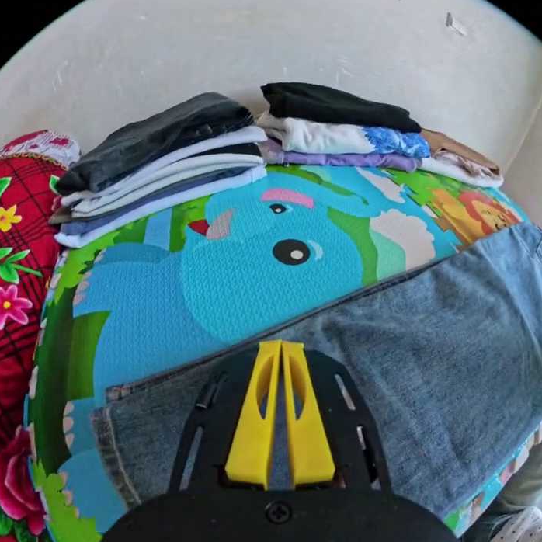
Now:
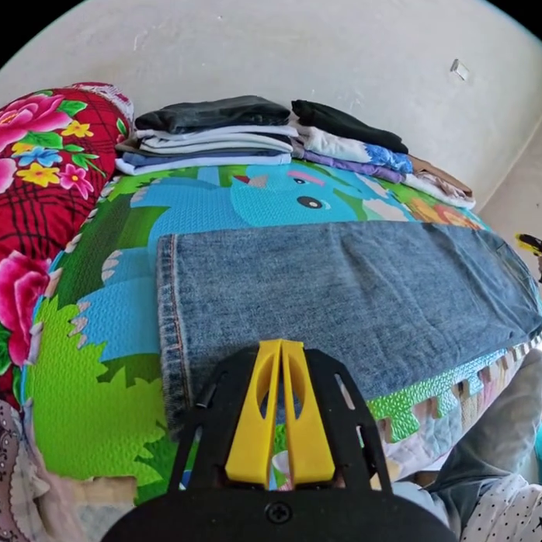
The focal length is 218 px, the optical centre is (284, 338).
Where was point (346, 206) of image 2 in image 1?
[347, 242]
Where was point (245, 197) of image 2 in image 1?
[200, 266]
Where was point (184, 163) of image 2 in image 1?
[130, 216]
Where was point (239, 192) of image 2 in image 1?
[193, 258]
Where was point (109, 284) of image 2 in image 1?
[74, 453]
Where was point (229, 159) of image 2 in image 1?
[184, 194]
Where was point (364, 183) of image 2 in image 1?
[370, 183]
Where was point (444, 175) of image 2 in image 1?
[465, 150]
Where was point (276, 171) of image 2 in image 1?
[247, 198]
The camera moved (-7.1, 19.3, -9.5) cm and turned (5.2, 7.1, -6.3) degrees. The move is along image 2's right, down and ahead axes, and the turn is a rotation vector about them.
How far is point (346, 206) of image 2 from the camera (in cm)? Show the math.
In image 1: (347, 242)
Lens distortion: too large to triangulate
Depth ≈ 44.7 cm
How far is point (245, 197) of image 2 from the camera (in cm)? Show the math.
In image 1: (200, 266)
Lens distortion: too large to triangulate
Depth ≈ 38.6 cm
